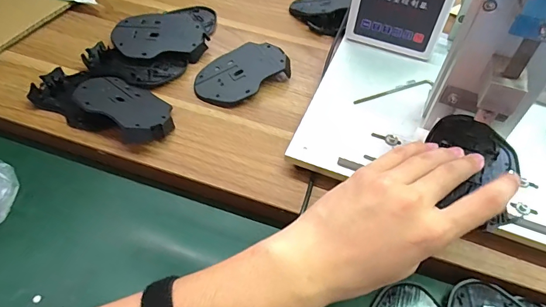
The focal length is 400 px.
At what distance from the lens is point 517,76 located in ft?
0.913

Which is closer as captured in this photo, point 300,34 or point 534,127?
point 534,127

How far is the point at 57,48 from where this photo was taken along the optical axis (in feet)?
1.683

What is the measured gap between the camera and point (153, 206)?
388 mm

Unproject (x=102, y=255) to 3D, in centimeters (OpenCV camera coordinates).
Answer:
(-15.5, 9.2, 36.6)

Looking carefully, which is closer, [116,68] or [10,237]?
[10,237]

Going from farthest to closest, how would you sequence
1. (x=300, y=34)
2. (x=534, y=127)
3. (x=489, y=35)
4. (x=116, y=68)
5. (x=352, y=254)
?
1. (x=300, y=34)
2. (x=116, y=68)
3. (x=534, y=127)
4. (x=489, y=35)
5. (x=352, y=254)

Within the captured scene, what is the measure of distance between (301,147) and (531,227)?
0.687 ft

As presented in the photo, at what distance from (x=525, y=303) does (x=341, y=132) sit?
0.218 meters

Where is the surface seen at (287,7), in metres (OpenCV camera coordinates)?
(0.022, -0.218, 0.583)

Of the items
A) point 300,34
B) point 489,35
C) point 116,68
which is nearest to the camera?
point 489,35

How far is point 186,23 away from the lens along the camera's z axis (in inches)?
19.64

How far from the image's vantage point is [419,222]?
0.250 metres

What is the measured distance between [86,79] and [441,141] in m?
0.378

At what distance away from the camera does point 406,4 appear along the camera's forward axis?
434 mm

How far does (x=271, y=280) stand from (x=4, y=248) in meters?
0.273

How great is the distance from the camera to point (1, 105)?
0.448 m

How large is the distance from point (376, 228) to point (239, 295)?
97 millimetres

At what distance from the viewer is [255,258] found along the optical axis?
0.266 m

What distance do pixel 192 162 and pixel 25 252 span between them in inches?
6.67

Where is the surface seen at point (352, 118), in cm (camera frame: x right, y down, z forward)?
(8.4, -3.7, 41.3)

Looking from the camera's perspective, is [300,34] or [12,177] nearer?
[12,177]

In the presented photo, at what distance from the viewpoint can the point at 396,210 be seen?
10.02 inches
